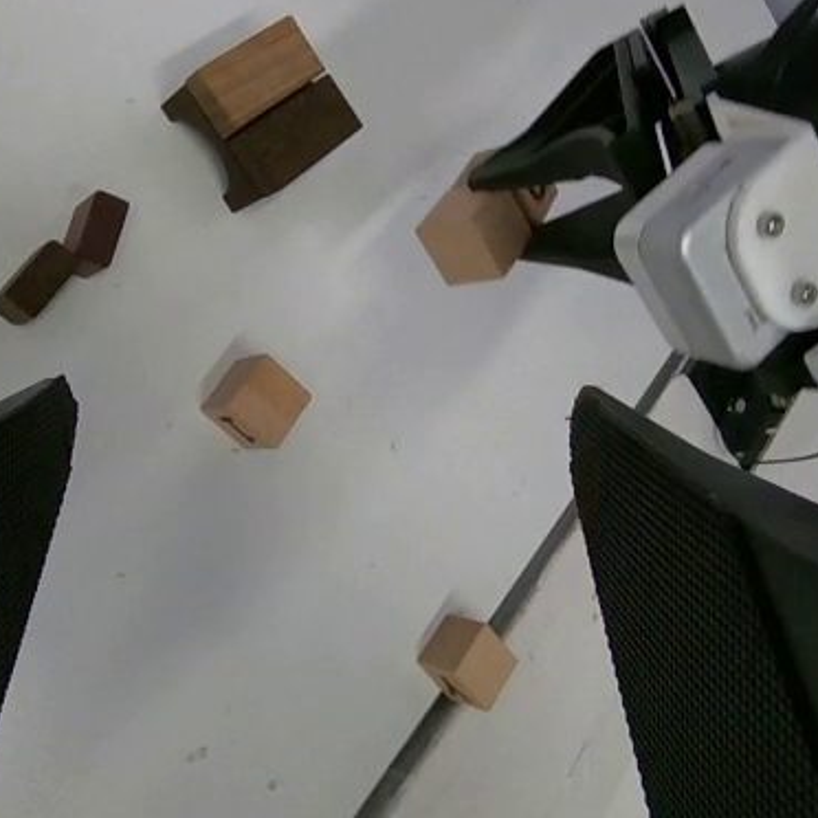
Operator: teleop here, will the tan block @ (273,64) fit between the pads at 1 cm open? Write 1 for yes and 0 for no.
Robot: 0
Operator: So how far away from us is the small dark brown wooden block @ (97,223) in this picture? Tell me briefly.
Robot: Maybe 34.0 cm.
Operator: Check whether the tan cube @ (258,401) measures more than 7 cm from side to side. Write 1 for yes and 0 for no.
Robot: 0
